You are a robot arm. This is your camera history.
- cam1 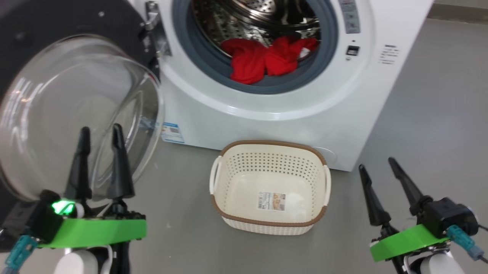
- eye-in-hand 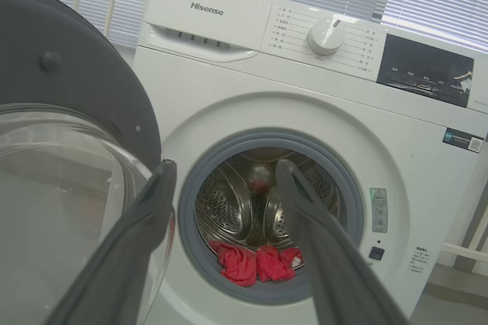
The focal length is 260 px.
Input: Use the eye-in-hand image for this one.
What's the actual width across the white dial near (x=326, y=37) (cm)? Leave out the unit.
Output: 6.2
